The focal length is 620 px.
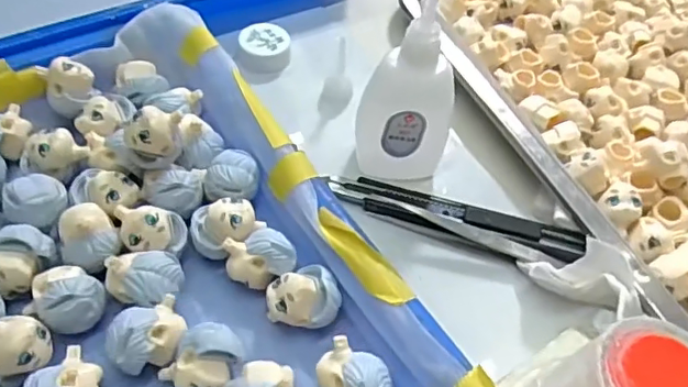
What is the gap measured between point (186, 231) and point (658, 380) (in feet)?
0.596

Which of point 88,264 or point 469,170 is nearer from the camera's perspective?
point 88,264

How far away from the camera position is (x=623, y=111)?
0.328 metres

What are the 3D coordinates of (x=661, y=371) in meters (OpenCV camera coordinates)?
(0.092, 0.051, 0.180)

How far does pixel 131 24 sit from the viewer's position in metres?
0.315

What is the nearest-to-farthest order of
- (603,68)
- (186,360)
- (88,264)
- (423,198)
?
(186,360)
(88,264)
(423,198)
(603,68)

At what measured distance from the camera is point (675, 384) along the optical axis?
0.582 ft

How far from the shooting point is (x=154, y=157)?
26.6 centimetres

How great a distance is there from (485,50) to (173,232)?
0.202 metres

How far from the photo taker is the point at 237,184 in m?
0.269

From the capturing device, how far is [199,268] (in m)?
0.265

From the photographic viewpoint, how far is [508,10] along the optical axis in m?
0.390

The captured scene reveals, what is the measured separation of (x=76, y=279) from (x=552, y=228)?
0.670 feet

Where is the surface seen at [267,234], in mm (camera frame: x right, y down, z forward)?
(-31, 17, 253)

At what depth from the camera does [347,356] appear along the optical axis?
0.741 feet

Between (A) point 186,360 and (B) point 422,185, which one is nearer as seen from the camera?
(A) point 186,360

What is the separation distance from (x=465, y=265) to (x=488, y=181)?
5.3cm

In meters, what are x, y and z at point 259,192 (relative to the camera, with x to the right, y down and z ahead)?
(-0.038, 0.000, 0.284)

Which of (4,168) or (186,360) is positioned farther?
(4,168)

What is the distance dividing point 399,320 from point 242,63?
0.588ft

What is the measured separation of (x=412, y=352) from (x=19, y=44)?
0.233 meters

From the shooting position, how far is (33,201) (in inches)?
9.77

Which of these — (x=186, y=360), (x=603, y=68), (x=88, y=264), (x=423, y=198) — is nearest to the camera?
(x=186, y=360)
